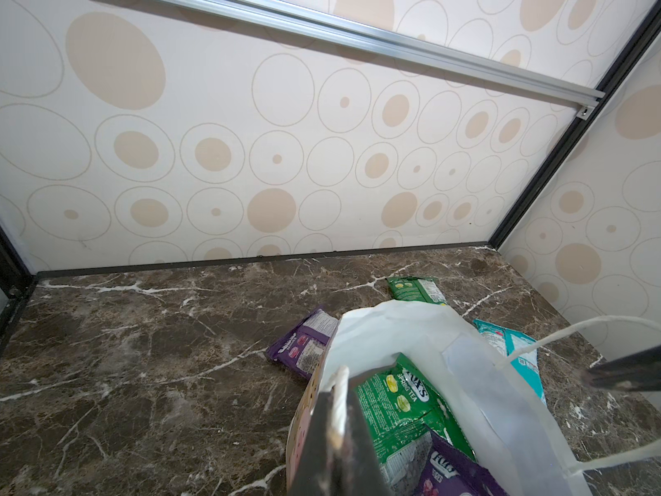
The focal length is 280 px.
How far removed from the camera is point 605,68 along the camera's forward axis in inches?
25.05

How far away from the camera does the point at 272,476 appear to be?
354 mm

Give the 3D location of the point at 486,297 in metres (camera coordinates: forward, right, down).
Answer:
(0.699, 0.400, 0.118)

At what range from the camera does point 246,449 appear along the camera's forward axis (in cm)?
36.9

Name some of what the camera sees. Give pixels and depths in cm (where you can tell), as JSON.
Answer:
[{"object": "purple snack", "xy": [304, 348], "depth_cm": 46.0}, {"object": "teal snack", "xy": [523, 361]}]

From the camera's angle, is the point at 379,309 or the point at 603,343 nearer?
the point at 379,309

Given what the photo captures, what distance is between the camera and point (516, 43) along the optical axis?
53.0 cm

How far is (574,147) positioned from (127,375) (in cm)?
109.5

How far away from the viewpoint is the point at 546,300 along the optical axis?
2.671ft

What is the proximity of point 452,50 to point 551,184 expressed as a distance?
1.831 ft

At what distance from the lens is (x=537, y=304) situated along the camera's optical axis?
28.58 inches

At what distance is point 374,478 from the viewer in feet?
0.206

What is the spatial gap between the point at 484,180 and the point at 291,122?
0.561 meters

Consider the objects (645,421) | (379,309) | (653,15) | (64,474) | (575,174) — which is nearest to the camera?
(379,309)

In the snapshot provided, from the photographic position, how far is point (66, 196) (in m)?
0.451

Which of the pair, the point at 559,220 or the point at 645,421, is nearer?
the point at 645,421

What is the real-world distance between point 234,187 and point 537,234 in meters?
0.876

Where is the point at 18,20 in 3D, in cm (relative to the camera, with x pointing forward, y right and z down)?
(32.3, -35.5, -24.3)
